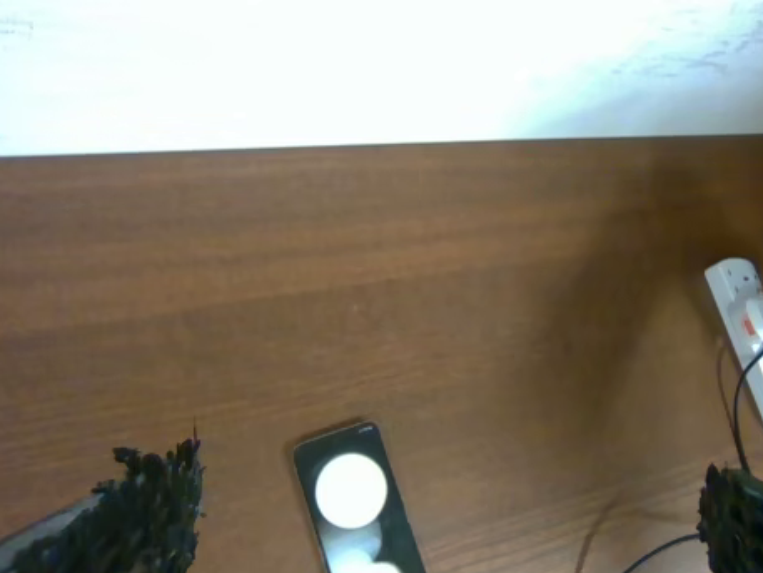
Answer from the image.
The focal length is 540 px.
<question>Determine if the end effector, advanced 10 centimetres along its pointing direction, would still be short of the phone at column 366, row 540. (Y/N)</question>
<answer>Y</answer>
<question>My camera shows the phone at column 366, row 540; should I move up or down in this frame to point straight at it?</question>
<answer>down</answer>
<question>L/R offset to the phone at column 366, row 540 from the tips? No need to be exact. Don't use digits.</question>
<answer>seven centimetres left</answer>
